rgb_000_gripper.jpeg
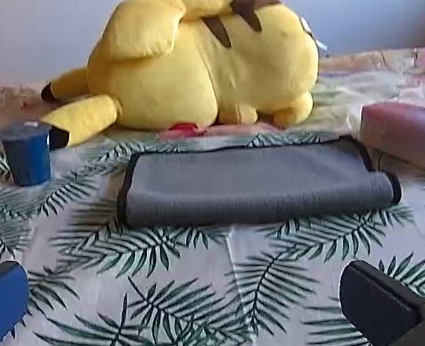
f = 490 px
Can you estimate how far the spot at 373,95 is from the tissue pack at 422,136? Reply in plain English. The actual distance between the tissue pack at 422,136 and the spot at 373,95 is close to 35.3 cm.
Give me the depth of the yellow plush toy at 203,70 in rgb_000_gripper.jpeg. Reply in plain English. Relative to the camera, the yellow plush toy at 203,70 in rgb_000_gripper.jpeg sits at a depth of 75.4 cm.
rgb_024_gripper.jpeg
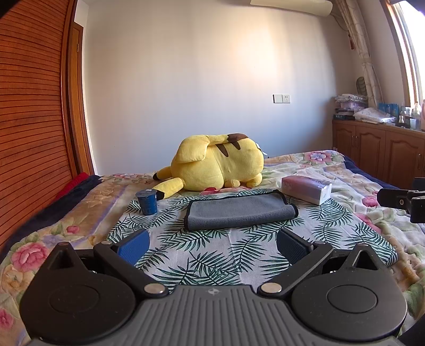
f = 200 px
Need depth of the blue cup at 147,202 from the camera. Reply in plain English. The blue cup at 147,202 lies at roughly 55.9 cm from the camera.
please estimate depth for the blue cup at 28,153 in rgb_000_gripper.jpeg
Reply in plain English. The estimated depth of the blue cup at 28,153 in rgb_000_gripper.jpeg from the camera is 54.6 cm.
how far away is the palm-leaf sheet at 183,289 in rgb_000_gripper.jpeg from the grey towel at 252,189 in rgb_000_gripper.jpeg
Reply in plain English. The 3D distance between the grey towel at 252,189 in rgb_000_gripper.jpeg and the palm-leaf sheet at 183,289 in rgb_000_gripper.jpeg comes to 16.5 cm.
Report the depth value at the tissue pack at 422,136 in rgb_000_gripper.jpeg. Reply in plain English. Looking through the camera, the tissue pack at 422,136 in rgb_000_gripper.jpeg is about 56.4 cm away.
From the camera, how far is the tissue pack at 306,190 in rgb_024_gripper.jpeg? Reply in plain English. Relative to the camera, the tissue pack at 306,190 in rgb_024_gripper.jpeg sits at a depth of 56.0 cm.
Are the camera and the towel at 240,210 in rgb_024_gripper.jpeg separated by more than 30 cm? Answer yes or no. Yes
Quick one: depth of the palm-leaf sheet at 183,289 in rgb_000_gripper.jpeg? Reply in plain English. The camera sees the palm-leaf sheet at 183,289 in rgb_000_gripper.jpeg at a depth of 38.7 cm.
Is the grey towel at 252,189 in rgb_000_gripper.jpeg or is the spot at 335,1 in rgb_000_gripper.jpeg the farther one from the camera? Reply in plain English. In terms of distance to the camera, between the grey towel at 252,189 in rgb_000_gripper.jpeg and the spot at 335,1 in rgb_000_gripper.jpeg the larger belongs to the spot at 335,1 in rgb_000_gripper.jpeg.
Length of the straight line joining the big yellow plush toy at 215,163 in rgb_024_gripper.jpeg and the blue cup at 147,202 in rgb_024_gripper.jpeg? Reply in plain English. Straight-line distance, the big yellow plush toy at 215,163 in rgb_024_gripper.jpeg to the blue cup at 147,202 in rgb_024_gripper.jpeg: 32.0 cm.
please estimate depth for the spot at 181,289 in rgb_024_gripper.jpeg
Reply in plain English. The depth of the spot at 181,289 in rgb_024_gripper.jpeg is 5.9 cm.
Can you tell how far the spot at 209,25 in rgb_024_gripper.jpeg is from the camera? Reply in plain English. The depth of the spot at 209,25 in rgb_024_gripper.jpeg is 138.8 cm.
